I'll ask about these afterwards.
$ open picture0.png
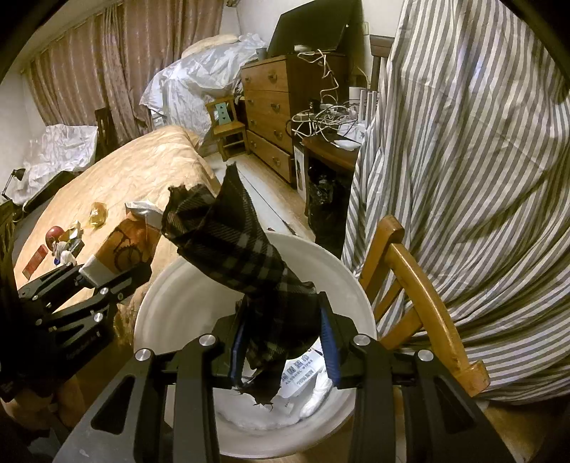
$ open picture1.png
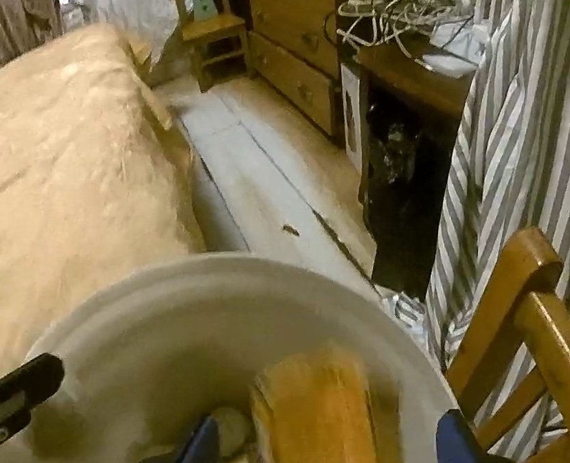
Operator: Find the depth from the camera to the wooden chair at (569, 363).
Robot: Roughly 0.178m from the viewpoint.
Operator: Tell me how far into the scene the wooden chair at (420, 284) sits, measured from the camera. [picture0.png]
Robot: 0.214m.
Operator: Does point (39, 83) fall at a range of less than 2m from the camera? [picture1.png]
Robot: yes
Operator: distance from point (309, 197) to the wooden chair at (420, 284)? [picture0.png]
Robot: I get 0.897m.
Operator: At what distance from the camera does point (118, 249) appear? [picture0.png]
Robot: Depth: 0.129m.
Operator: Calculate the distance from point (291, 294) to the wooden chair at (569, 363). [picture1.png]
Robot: Close to 0.159m.
